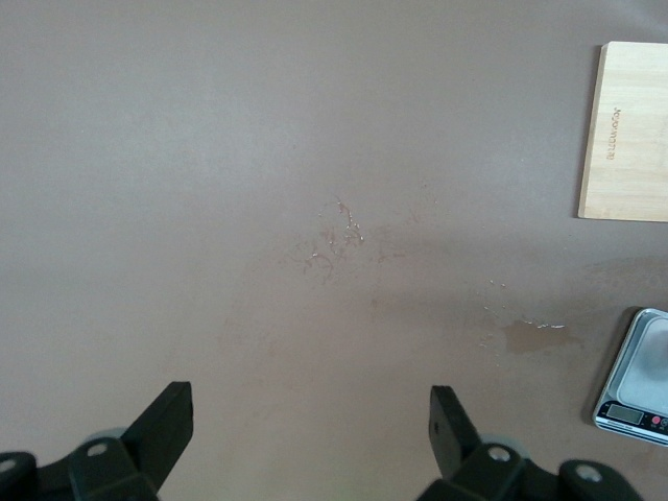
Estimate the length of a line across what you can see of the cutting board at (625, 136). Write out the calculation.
True size ≈ 24.1 cm
Edges: (622, 219), (630, 43)
Size in pixels = √((630 - 622)² + (219 - 43)²) = 176 px
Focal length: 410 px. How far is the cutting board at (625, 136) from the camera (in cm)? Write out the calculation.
Depth = focal length × true size / size in pixels = 410 × 24.1 / 176 = 56.1 cm
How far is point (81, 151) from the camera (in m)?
0.571
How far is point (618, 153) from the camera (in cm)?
56.8
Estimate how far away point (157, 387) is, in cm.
63.0
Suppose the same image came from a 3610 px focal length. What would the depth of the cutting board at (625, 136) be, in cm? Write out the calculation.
Depth = focal length × true size / size in pixels = 3610 × 24.1 / 176 = 494.3 cm
